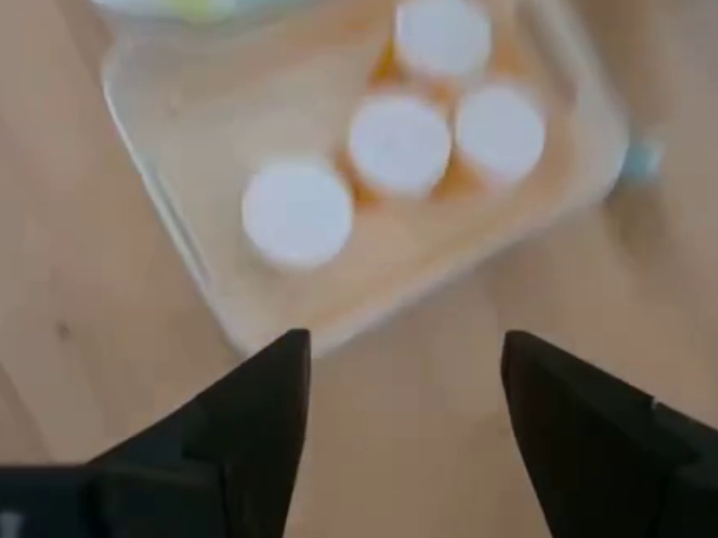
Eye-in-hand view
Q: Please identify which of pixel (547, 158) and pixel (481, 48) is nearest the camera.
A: Pixel (481, 48) is nearer the lens.
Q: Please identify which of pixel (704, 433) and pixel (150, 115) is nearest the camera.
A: Pixel (704, 433) is nearer the lens.
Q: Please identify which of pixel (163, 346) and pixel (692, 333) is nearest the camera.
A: Pixel (163, 346) is nearer the lens.
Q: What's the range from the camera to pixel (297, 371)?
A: Pixel (297, 371) sits about 8.8 cm away.
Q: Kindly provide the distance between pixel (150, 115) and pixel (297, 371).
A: Approximately 23.0 cm.
